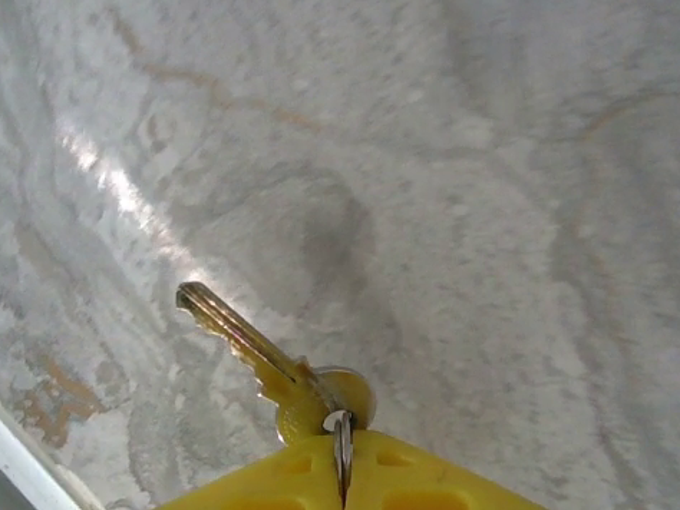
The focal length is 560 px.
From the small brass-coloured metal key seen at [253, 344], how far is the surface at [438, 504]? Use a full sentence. The distance of the small brass-coloured metal key seen at [253, 344] from the surface at [438, 504] is about 5.1cm.
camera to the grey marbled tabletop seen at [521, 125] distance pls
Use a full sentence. The grey marbled tabletop seen at [521, 125] sits 10.4cm from the camera.
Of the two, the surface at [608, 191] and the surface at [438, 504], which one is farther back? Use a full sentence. Looking at the surface at [608, 191] and the surface at [438, 504], the one further back is the surface at [608, 191].
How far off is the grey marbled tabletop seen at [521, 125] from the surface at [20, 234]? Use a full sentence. The vector from the surface at [20, 234] to the grey marbled tabletop seen at [521, 125] has a length of 10.1cm.
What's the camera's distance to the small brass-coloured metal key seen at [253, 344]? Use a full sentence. The small brass-coloured metal key seen at [253, 344] sits 11.1cm from the camera.
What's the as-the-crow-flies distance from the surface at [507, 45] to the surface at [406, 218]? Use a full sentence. A string stretched from the surface at [507, 45] to the surface at [406, 218] would measure 3.7cm.
